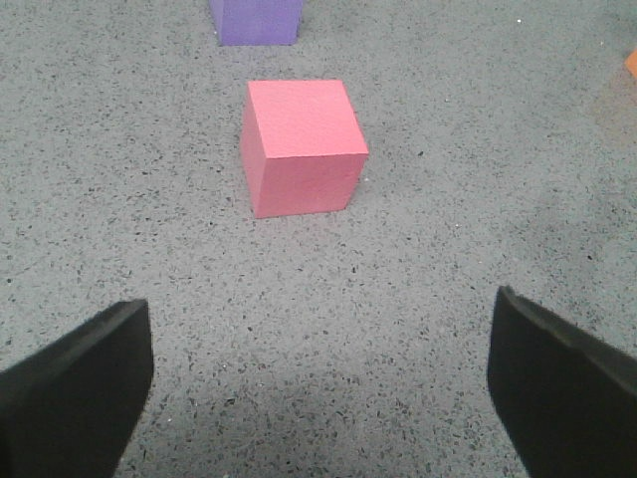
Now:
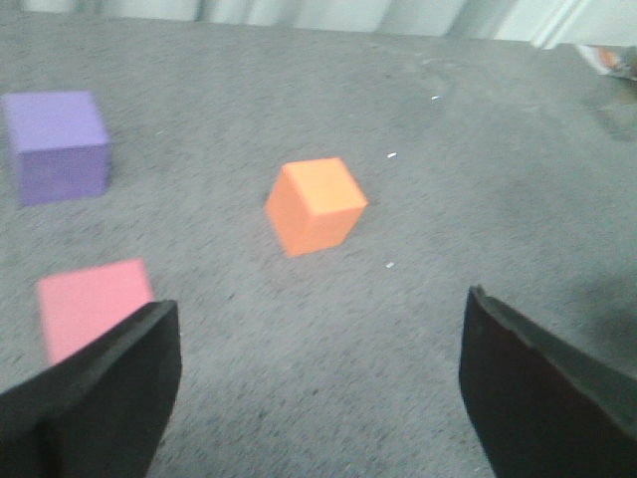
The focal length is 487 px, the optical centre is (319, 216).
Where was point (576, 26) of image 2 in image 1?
out of view
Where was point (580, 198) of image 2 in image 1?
out of view
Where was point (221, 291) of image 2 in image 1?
[408, 147]
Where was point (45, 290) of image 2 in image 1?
[255, 92]
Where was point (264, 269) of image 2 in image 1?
[453, 133]
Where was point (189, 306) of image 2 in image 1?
[376, 155]
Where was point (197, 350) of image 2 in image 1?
[385, 195]
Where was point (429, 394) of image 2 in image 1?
out of view
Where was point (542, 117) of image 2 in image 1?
out of view
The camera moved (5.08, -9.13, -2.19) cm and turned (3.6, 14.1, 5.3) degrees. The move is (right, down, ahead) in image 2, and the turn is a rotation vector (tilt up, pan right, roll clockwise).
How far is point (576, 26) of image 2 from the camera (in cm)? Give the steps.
In image 1: out of view, so can't triangulate
Depth ~ 104.5 cm
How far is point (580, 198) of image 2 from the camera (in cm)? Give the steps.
In image 1: out of view, so can't triangulate
Depth ~ 67.9 cm
